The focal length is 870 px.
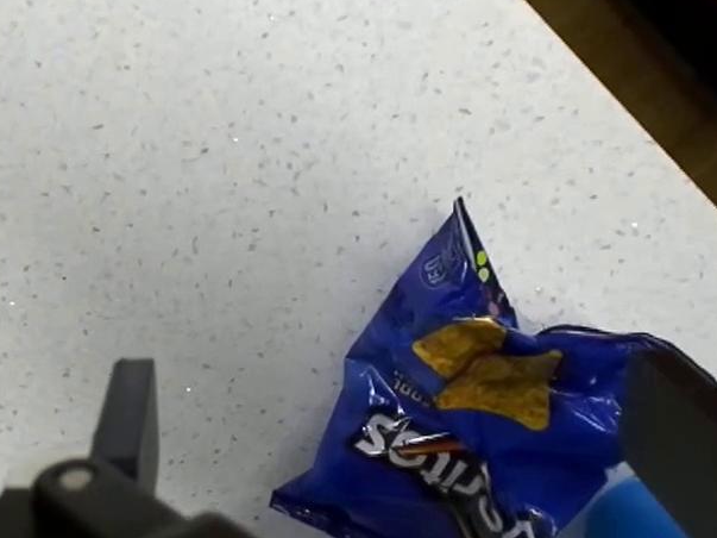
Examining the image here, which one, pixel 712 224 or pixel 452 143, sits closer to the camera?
pixel 452 143

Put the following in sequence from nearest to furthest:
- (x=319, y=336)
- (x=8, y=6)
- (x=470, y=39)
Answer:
(x=8, y=6), (x=470, y=39), (x=319, y=336)

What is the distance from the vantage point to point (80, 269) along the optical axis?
327 mm

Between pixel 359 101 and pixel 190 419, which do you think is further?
pixel 190 419

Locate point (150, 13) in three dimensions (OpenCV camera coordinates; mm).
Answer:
(-74, -91, 303)

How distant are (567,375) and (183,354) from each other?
0.474ft

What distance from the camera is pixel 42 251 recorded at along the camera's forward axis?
323 mm

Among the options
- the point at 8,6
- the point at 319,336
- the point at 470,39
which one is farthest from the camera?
the point at 319,336

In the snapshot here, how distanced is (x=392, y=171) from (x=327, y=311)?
0.060m

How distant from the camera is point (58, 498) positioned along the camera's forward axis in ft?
0.339

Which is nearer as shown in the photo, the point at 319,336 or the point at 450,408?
the point at 450,408

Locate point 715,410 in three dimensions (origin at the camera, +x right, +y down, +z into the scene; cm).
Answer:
(5.4, 2.2, 14.2)

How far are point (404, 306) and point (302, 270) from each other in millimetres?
45

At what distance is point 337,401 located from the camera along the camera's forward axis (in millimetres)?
352

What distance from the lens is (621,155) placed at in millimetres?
342

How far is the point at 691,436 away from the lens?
0.145m

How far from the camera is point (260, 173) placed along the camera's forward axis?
32.5cm

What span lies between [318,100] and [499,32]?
0.068 m

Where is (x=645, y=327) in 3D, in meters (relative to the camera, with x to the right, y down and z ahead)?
(0.112, 0.024, 0.365)

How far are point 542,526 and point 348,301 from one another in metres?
0.110

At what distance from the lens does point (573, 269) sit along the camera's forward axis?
0.354m

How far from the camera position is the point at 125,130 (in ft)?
1.030

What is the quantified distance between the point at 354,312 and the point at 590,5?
956 millimetres
